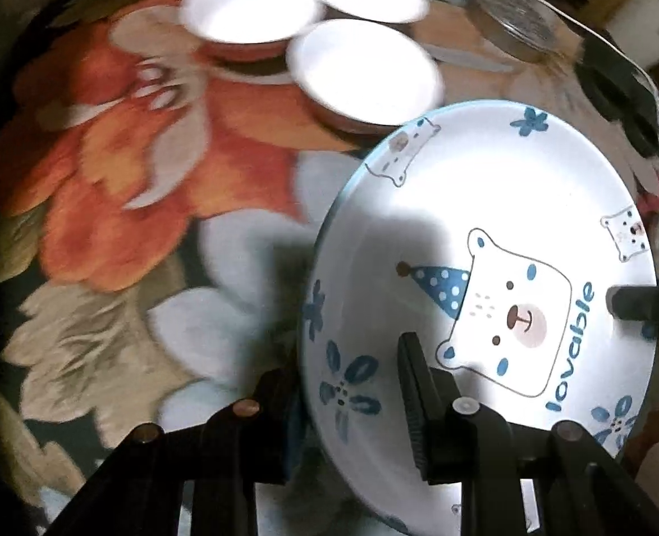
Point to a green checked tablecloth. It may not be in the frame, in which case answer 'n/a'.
n/a
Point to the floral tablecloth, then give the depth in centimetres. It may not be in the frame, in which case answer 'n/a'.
111,196, 20.7 cm
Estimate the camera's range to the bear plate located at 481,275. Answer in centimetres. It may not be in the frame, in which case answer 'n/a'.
Its depth is about 13.4 cm.
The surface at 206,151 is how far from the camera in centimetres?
Roughly 22.8 cm.
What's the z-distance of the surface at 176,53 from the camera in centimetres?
24.1 cm.
